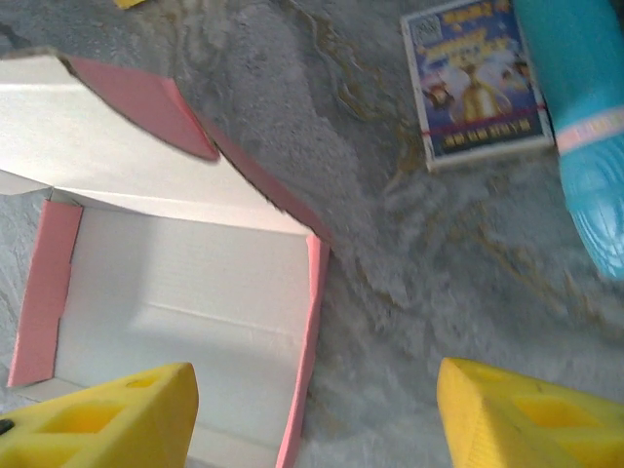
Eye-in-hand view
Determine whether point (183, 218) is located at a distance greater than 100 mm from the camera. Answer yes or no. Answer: yes
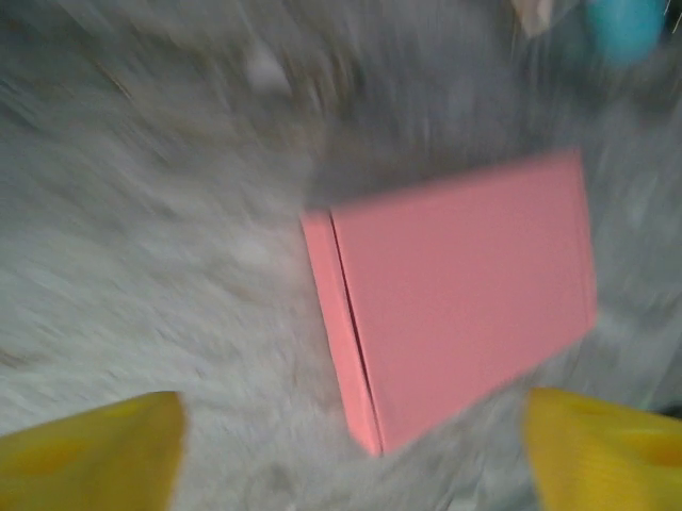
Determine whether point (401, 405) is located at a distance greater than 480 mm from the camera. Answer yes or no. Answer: no
